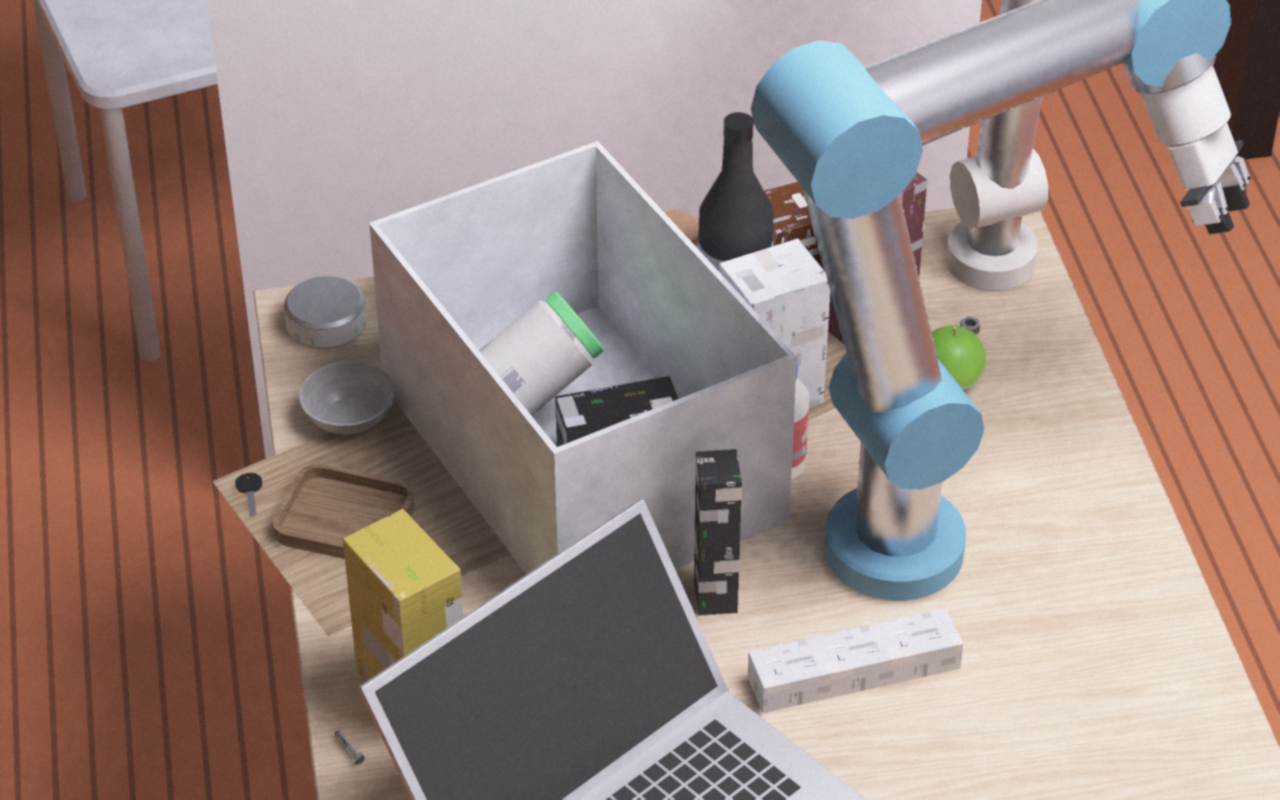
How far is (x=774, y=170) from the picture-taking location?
3.507 m

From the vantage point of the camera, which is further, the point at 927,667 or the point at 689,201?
the point at 689,201

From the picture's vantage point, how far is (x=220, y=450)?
3830 mm

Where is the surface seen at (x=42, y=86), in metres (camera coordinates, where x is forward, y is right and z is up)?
(4.419, -0.916, 0.481)

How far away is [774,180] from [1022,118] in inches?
23.77

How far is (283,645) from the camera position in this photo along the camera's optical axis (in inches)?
140.75

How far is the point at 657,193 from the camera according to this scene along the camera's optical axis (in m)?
3.499

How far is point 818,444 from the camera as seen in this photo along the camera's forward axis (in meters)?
2.938

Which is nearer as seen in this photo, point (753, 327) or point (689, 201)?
point (753, 327)

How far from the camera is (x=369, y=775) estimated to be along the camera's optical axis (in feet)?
8.602

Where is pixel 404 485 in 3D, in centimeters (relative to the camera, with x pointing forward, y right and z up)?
(287.1, -23.5, -8.5)

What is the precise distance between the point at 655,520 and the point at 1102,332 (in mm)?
1414

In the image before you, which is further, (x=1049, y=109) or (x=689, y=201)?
(x=1049, y=109)

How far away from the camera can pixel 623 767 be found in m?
2.612

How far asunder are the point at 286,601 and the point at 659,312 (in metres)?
0.893

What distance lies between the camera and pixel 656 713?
2633 mm

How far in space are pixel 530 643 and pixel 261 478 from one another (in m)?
0.465

